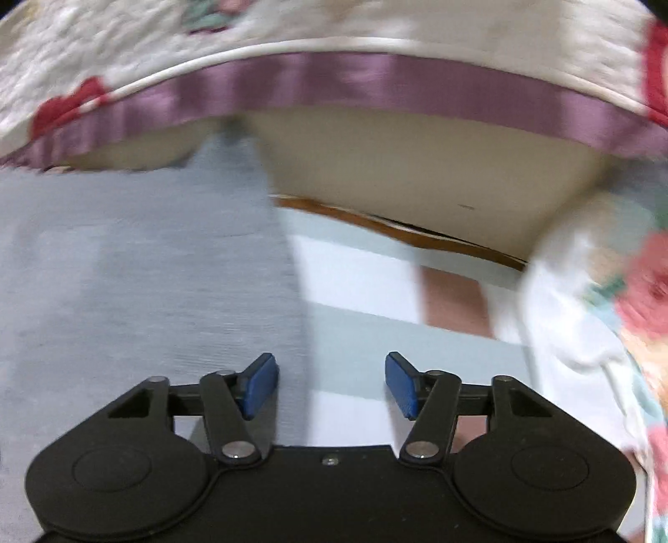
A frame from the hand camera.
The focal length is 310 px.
Operator: Depth reading at the surface at [185, 404]? Answer in a sentence.
Robot: It's roughly 0.085 m from the lens.
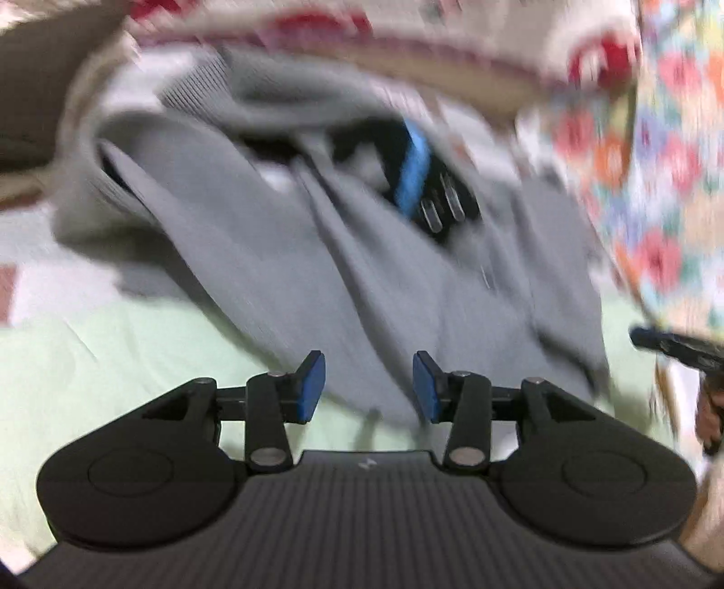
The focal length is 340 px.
Operator: Depth reading at the surface at [608, 41]? Answer in a sentence.
Robot: It's roughly 0.438 m from the lens.
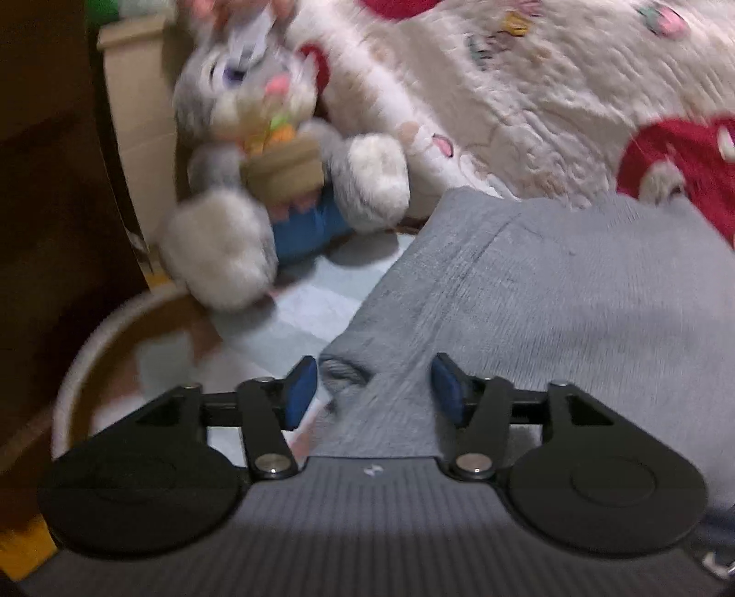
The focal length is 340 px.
Operator: Depth reading at the surface at [92, 291]? Answer in a sentence.
Robot: It's roughly 0.200 m from the lens.
